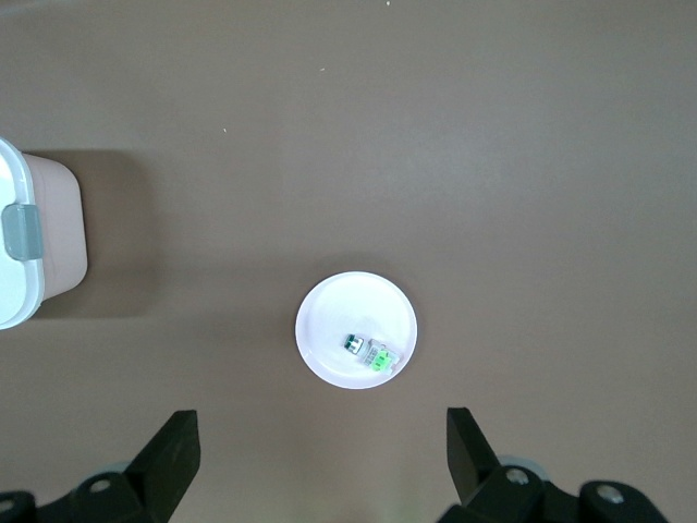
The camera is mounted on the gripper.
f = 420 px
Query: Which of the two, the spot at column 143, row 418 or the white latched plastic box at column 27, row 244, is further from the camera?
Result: the spot at column 143, row 418
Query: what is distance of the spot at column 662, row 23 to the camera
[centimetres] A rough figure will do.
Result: 59 cm
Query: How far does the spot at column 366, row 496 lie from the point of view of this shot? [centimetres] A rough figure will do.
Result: 70 cm
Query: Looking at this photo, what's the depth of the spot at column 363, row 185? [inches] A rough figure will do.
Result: 25 in
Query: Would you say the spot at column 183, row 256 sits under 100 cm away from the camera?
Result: yes
